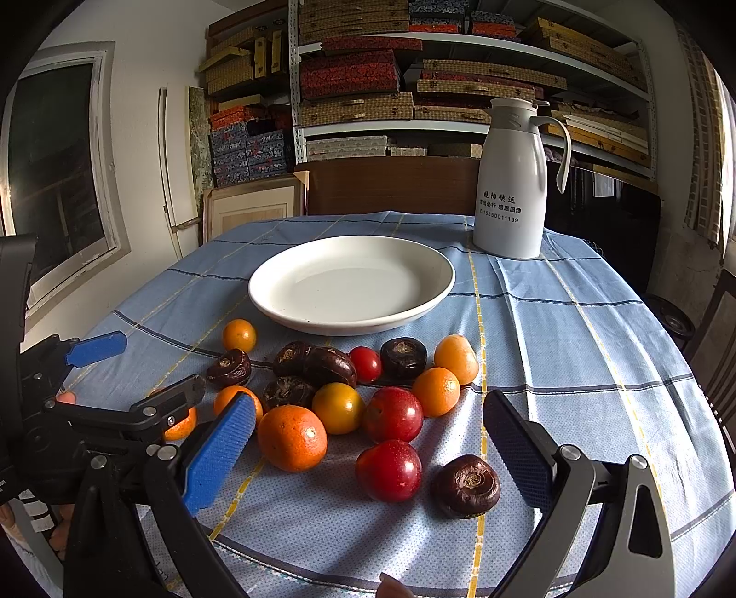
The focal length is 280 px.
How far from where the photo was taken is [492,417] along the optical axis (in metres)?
0.101

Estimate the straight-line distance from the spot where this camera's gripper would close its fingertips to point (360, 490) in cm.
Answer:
7.8

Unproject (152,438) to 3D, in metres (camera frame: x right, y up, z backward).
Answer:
(-0.095, -0.055, -0.088)

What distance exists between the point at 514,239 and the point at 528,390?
32.5 cm

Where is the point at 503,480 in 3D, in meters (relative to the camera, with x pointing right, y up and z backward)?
(0.088, -0.109, -0.147)

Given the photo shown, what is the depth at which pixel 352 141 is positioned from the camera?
1.164m

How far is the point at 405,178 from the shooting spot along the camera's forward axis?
1.168 meters

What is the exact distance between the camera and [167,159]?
3.371ft

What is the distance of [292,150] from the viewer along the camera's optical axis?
1251mm

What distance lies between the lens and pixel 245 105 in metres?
1.183

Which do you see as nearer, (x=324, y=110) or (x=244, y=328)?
(x=244, y=328)

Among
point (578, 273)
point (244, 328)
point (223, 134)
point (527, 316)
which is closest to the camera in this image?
point (244, 328)

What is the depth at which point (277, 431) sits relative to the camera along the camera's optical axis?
152 millimetres

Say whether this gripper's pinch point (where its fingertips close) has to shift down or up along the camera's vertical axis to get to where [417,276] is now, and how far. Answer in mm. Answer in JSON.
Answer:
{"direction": "up", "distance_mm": 88}

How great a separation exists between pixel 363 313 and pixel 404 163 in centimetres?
107.4

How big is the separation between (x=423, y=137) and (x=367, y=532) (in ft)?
4.728

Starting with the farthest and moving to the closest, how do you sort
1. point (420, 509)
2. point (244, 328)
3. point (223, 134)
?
1. point (223, 134)
2. point (244, 328)
3. point (420, 509)

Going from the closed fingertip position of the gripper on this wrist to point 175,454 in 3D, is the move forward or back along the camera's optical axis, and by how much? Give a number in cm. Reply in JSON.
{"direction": "back", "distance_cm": 6.7}

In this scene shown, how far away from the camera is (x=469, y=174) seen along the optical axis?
1096mm

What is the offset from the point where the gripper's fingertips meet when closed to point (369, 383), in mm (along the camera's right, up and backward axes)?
(-2, -21, -102)

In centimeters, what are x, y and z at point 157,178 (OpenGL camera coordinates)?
(-108.2, 68.6, -101.2)

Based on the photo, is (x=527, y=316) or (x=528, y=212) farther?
(x=528, y=212)

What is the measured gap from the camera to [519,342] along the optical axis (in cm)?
26.5

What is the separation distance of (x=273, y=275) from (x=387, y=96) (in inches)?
43.43

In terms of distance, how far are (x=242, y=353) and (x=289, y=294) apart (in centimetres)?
13.6

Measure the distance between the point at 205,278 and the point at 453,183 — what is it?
109.0cm
